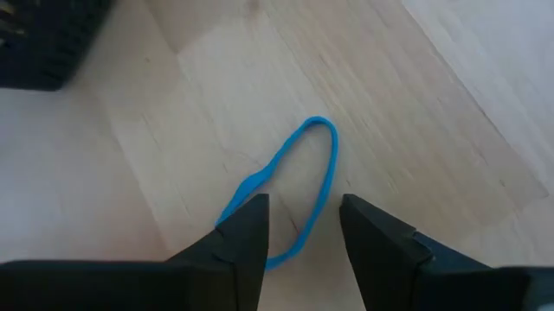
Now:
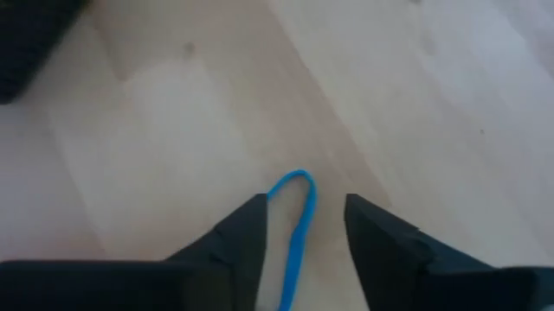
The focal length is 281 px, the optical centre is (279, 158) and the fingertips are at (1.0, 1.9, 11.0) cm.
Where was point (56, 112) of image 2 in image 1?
[108, 95]
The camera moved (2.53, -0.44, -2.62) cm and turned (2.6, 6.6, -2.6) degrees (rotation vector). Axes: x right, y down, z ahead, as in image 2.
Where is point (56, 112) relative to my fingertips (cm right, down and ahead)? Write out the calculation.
Same point in image 1: (108, 95)
Lens distortion: small
Without the rotation = (108, 95) rotated by (-2.6, -6.6, 2.6) degrees = (65, 95)
Shift in y = 95 - 112 = -17 px
Pixels from centre = 95 - 158 = -63 px
Depth = (focal length * move down - pixels from centre * move ahead) / shift = (281 * (-0.44) - (-63) * (-2.62)) / (-17) = (-123.64 - 165.06) / (-17) = -288.7 / (-17) = 17.0 cm
Right of the camera: about -13.7 cm
Down from the camera: about -2.8 cm
Offset = (right, down, depth) - fingertips = (-13.7, -2.8, 17.0) - (1.0, 1.9, 11.0) = (-14.7, -4.7, 6.0) cm
Would closing now pinch that exact spot? no
